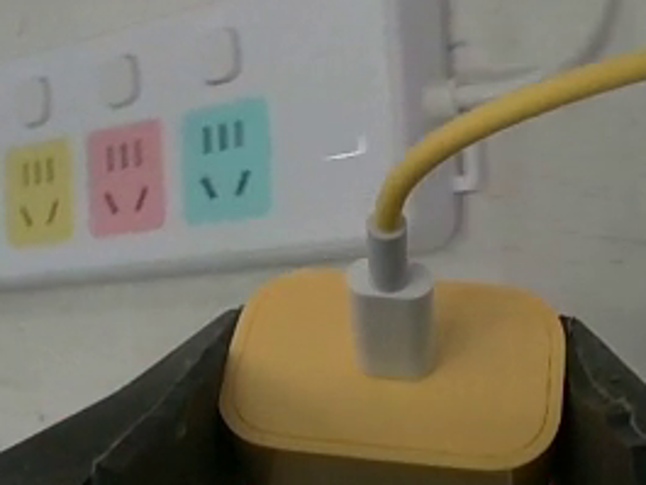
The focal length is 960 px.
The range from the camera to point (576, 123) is 25.0 centimeters.
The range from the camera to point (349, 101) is 25.7 centimeters.
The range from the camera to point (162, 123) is 30.0 centimeters.
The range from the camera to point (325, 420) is 11.7 centimeters.
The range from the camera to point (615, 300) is 24.2 centimeters.
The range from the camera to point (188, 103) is 29.3 centimeters.
